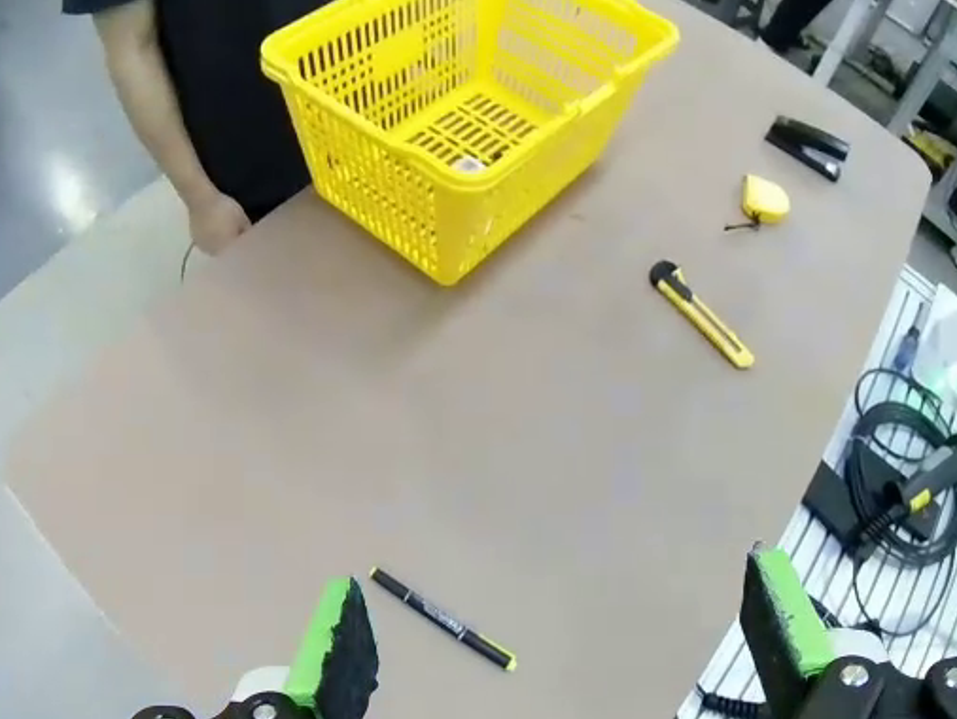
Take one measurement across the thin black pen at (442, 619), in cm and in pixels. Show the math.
True size ≈ 13.4 cm
Opposite edges: (371, 573), (516, 667)
Apparent size = sqrt((516 - 371)^2 + (667 - 573)^2) = 173 px
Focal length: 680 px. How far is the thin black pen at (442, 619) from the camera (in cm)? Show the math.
Distance = focal length * true size / apparent size = 680 * 13.4 / 173 = 52.7 cm
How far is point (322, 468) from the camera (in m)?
0.55
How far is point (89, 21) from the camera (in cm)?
223.1
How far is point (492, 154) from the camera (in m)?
0.75
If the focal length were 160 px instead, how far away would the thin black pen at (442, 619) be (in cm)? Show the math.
Distance = focal length * true size / apparent size = 160 * 13.4 / 173 = 12.4 cm
